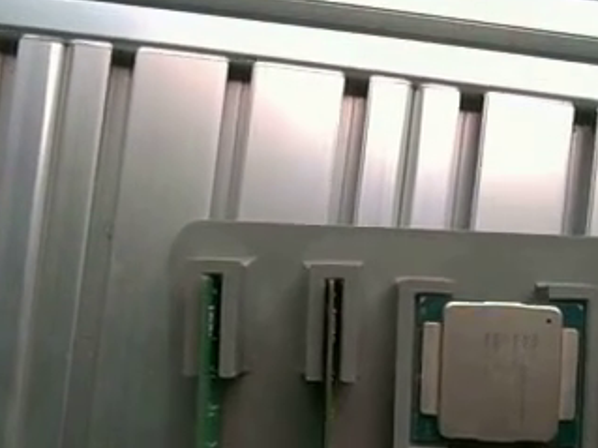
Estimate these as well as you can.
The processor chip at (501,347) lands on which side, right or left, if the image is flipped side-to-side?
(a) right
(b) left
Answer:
(b)
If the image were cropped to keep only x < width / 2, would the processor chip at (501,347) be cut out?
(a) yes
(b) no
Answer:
(a)
